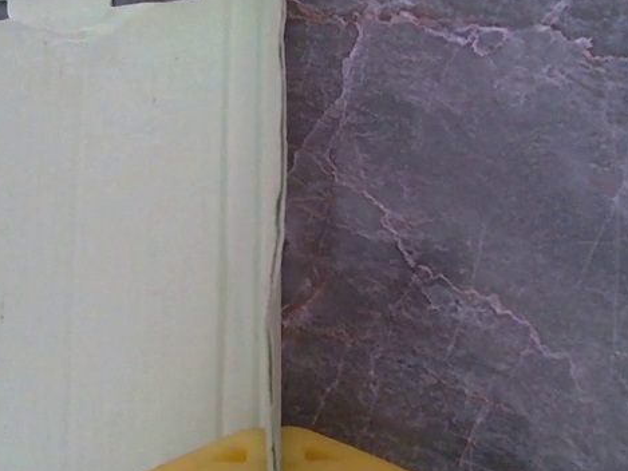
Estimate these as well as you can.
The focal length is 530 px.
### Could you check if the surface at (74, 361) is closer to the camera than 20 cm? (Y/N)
Y

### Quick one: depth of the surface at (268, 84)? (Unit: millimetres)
104 mm

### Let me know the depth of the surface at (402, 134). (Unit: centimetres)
10.1 cm

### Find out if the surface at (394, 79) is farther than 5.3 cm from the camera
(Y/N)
Y

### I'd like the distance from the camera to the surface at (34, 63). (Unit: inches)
4.3 in

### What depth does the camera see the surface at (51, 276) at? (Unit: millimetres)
103 mm

